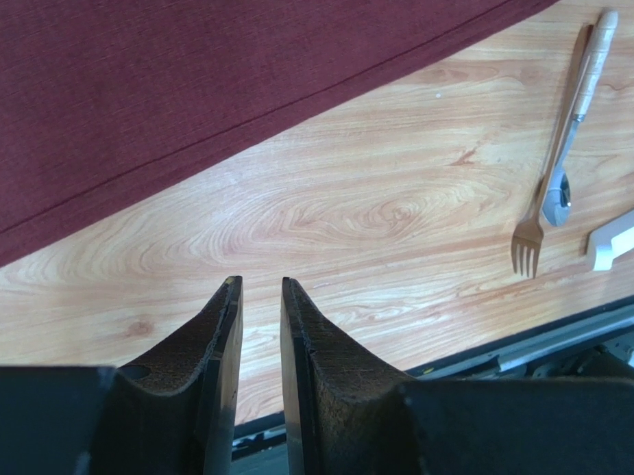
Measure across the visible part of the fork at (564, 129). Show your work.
True span ≈ 22.0 cm
Edge pixels: (518, 272), (602, 14)
Span in the image = √((602 - 518)² + (272 - 14)²) = 271 px
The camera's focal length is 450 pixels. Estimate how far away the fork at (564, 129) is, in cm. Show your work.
Distance from the camera = focal length · true span / span in the image = 450 · 22.0 / 271 = 36.5 cm
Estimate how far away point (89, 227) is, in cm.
24.5
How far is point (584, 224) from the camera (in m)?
0.433
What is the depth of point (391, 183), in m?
0.316
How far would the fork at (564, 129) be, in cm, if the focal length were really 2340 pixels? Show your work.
Distance from the camera = focal length · true span / span in the image = 2340 · 22.0 / 271 = 190.0 cm
